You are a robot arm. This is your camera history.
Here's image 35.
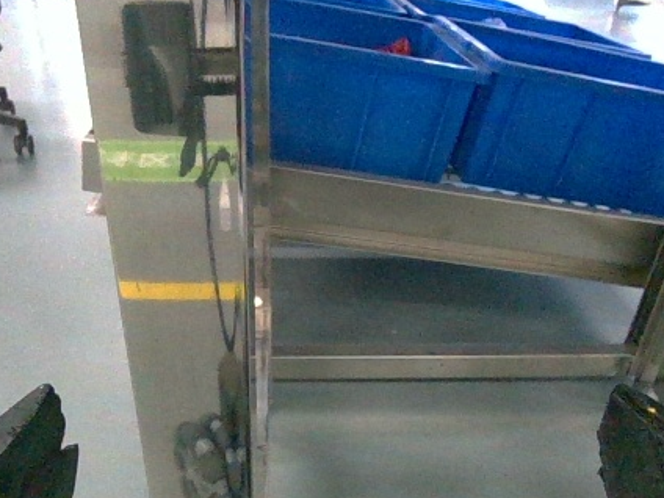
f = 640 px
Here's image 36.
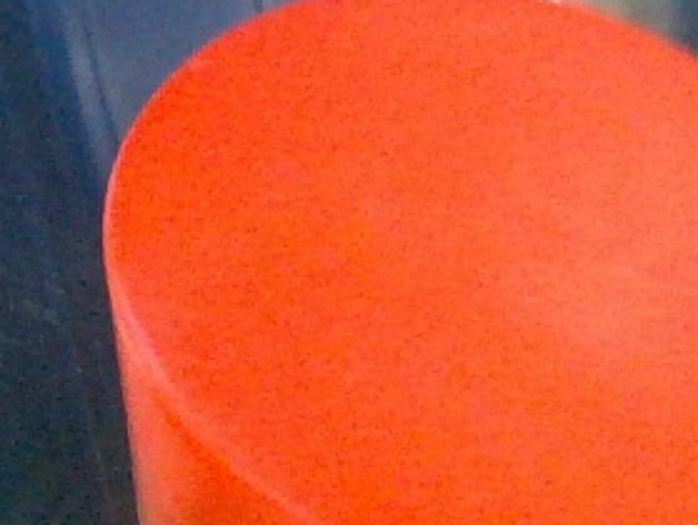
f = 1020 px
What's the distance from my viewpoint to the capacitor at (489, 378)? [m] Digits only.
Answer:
0.054
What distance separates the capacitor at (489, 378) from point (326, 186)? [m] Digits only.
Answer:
0.014
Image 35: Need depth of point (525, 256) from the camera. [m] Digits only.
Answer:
0.924
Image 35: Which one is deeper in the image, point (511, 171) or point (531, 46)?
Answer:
point (531, 46)
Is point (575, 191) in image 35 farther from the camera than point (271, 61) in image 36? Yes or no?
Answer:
Yes
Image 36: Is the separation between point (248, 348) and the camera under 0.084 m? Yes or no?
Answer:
Yes
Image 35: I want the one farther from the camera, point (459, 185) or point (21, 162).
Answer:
point (21, 162)
